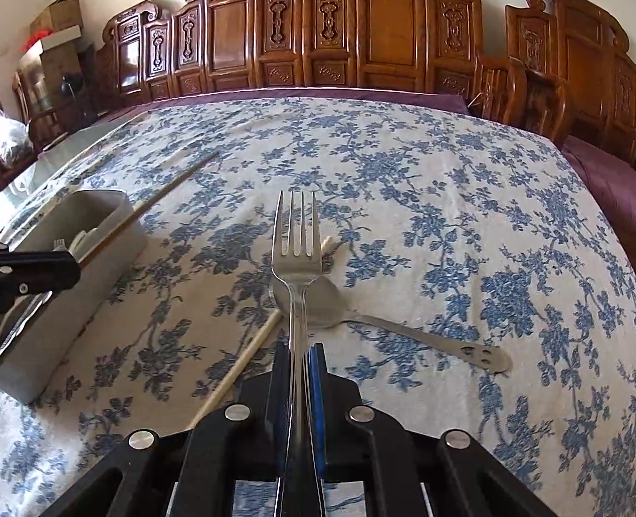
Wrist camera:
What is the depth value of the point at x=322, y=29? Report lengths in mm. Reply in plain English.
Around 993 millimeters.
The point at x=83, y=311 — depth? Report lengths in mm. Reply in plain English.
195 millimeters, roughly.
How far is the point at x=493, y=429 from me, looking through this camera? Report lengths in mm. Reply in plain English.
Close to 135 millimeters.
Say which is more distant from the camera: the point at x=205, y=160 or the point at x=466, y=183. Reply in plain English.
The point at x=205, y=160 lies farther out.
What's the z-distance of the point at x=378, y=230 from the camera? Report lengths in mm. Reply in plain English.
Its depth is about 260 millimeters.
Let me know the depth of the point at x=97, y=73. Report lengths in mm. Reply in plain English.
The depth is 1351 millimeters.
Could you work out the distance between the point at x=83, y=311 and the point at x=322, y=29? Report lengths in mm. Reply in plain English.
Close to 1271 millimeters.
